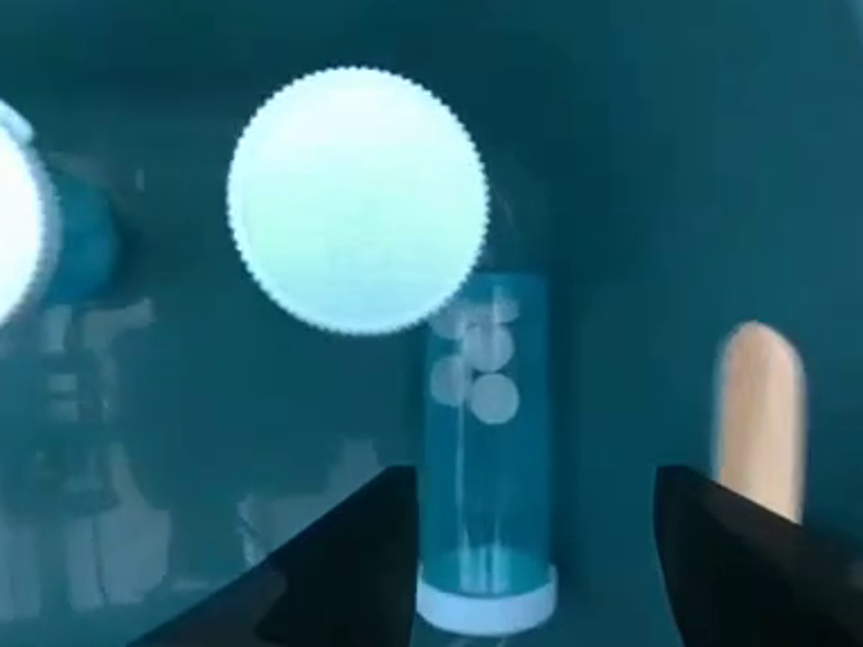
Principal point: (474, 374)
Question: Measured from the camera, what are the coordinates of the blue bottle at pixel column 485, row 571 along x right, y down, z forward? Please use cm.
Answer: (0.2, 3.2, 11.9)

